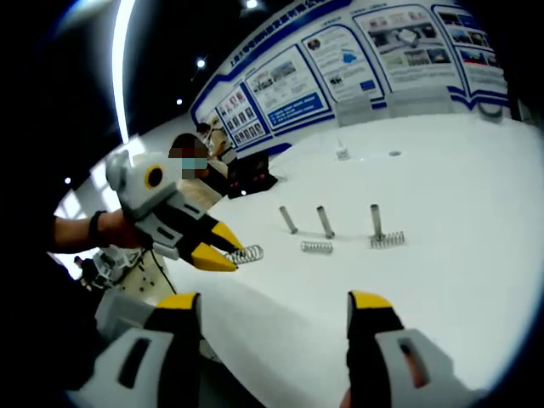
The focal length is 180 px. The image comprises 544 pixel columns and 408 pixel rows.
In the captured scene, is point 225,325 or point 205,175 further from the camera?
point 205,175

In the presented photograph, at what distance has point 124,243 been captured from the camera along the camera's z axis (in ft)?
0.61

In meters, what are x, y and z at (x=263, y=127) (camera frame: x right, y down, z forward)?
(-0.190, -1.447, 2.859)

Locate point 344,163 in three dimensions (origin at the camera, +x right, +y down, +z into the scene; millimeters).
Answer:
(215, -144, 507)

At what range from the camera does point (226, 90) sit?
8.908 feet

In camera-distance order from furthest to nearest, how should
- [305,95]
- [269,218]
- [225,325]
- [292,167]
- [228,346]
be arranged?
[305,95], [292,167], [269,218], [225,325], [228,346]

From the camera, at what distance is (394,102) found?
695 millimetres

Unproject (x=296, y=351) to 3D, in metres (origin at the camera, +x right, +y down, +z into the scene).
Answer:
(0.023, 0.155, 0.150)

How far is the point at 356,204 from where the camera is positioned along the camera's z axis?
12.66 inches

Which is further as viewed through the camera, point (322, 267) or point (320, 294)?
point (322, 267)

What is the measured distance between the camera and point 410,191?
0.26 metres

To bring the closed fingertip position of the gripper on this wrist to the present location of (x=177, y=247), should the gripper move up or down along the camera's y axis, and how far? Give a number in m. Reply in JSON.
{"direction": "up", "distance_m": 0.022}

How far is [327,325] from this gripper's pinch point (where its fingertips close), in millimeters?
94

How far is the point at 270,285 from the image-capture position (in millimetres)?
256

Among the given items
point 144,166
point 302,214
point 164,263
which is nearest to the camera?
point 144,166

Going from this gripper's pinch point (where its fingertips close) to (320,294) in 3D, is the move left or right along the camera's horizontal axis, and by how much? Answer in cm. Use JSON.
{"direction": "right", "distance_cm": 5.3}

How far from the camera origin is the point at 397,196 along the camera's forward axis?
0.28 meters

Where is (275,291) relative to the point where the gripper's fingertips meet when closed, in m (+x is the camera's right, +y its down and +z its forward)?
(-0.003, 0.057, 0.115)

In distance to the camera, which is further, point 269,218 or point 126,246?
point 269,218

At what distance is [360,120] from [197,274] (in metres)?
1.98

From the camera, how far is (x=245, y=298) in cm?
25.3

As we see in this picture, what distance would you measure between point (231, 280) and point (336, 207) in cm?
24.7

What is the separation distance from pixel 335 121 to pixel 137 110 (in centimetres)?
412.1

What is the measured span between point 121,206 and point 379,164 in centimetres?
54.0

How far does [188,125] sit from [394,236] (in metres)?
5.03

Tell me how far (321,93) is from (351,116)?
581 millimetres

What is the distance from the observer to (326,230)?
0.28 meters
